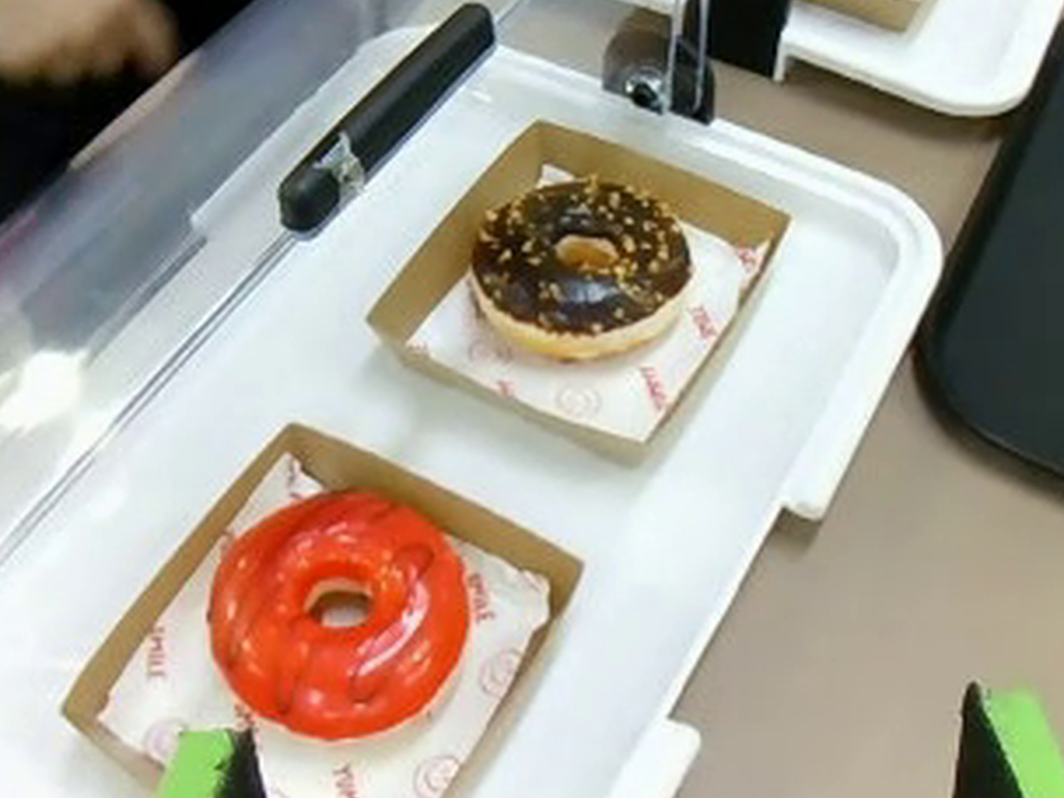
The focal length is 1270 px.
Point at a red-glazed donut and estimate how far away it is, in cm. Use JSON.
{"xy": [309, 673], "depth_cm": 40.8}
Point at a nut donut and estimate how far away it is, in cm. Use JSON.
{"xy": [579, 267], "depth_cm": 53.1}
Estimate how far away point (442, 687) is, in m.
0.436
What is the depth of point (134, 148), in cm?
34.7
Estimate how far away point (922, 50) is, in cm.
65.8
